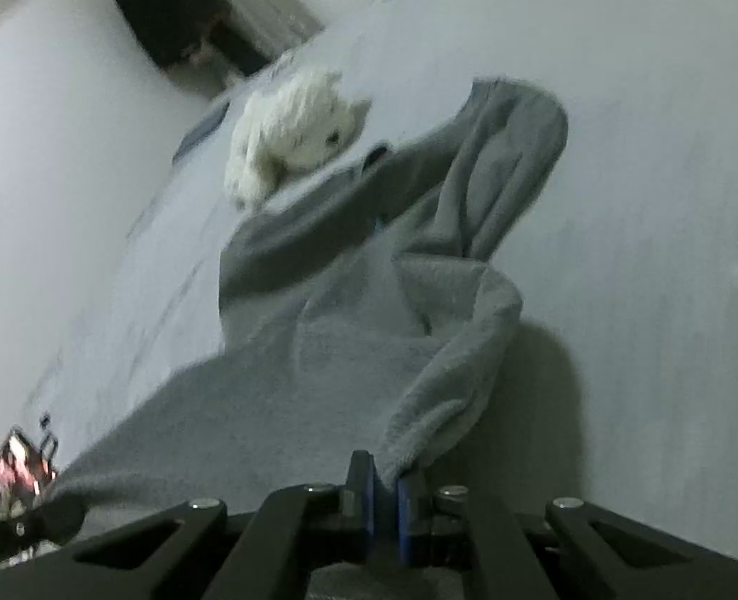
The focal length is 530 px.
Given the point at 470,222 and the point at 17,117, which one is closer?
the point at 470,222

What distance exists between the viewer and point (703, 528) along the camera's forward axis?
16.5 cm

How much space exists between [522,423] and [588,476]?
1.99 inches

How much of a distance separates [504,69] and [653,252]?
1.174ft

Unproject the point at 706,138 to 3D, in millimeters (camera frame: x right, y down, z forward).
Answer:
(224, -112, 287)

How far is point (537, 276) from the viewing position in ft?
1.040

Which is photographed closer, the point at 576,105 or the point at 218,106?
the point at 576,105

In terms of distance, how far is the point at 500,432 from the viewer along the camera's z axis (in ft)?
0.866

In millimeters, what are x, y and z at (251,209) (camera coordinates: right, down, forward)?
(-178, -138, 773)

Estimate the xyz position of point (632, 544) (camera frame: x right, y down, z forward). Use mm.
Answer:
(42, 38, 69)

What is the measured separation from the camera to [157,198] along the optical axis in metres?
1.472

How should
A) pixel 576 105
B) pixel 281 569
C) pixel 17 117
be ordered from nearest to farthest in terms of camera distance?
pixel 281 569, pixel 576 105, pixel 17 117

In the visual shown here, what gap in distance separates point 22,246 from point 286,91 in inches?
59.08

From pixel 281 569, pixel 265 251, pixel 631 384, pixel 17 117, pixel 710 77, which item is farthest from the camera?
pixel 17 117

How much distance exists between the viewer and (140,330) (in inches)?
30.91

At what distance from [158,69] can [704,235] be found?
106.03 inches

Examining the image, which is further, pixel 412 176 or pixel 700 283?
pixel 412 176

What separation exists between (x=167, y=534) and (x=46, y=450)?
936 mm

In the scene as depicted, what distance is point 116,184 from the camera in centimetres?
200.5

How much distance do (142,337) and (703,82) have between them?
783 millimetres

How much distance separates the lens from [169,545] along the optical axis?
0.070 meters

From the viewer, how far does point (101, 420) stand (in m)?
0.673

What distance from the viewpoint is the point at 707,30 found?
13.73 inches
